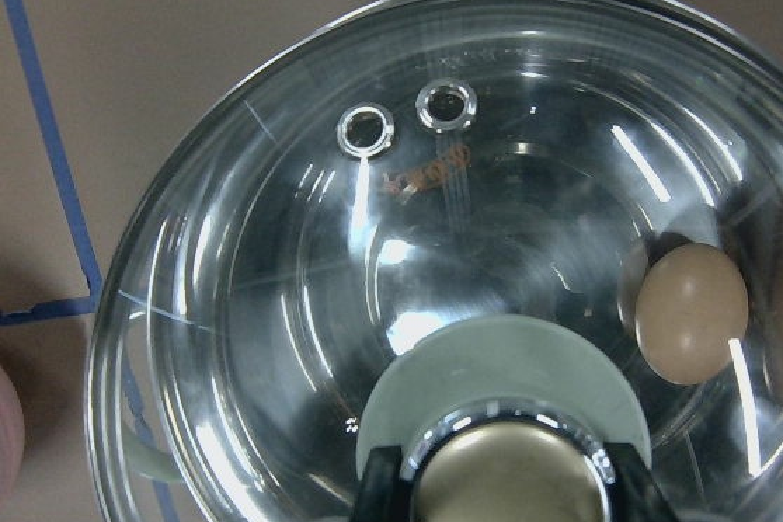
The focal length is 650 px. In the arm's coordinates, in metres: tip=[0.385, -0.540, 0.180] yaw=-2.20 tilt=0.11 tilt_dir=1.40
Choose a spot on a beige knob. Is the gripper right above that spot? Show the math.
Beige knob: pixel (505, 498)
Spot straight below the gripper: (499, 480)
Offset right in the picture ≈ 0.002 m
Offset up in the picture ≈ 0.010 m, after correcting for the viewing angle (in raw pixels, the point is below the landing spot)
Picture right, in the arm's axes = (cos(yaw), sin(yaw)) = (cos(-2.20), sin(-2.20)) = (-0.589, -0.808)
Picture up, in the arm's axes = (-sin(yaw), cos(yaw)) = (0.808, -0.589)
Move = offset right × picture right + offset up × picture up = 0.002 × (-0.589, -0.808) + 0.010 × (0.808, -0.589) = (0.007, -0.008) m
New position = tip + move = (0.385, -0.540) + (0.007, -0.008) = (0.392, -0.548) m
Length of the move = √(0.007² + (-0.008)²) = 0.011 m
Lined up (within 0.02 m)? 0.011 < 0.02, so yes
